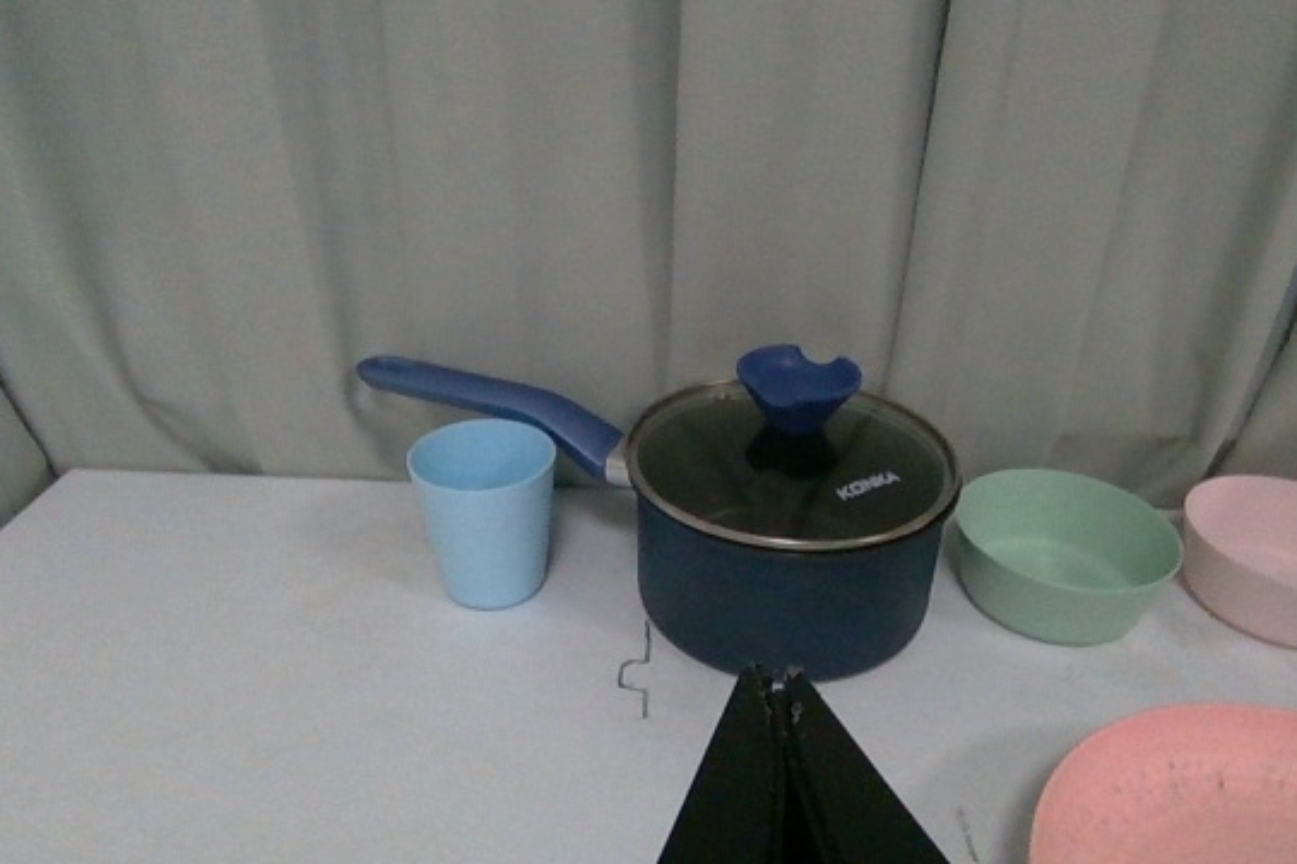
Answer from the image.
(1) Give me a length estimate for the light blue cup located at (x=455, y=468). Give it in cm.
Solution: It's about 10.4 centimetres long.
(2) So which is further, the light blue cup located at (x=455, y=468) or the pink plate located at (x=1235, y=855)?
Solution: The light blue cup, by depth.
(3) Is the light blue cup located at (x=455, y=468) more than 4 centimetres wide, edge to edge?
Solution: yes
